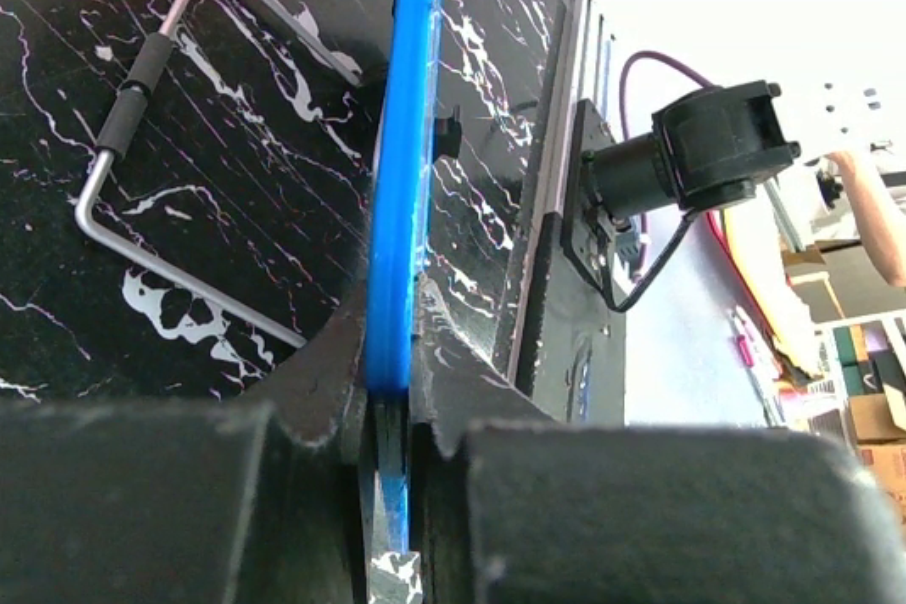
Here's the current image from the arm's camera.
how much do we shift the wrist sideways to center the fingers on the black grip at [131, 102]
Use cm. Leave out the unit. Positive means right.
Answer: -9.8
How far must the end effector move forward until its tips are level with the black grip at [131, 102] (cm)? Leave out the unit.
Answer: 10.8
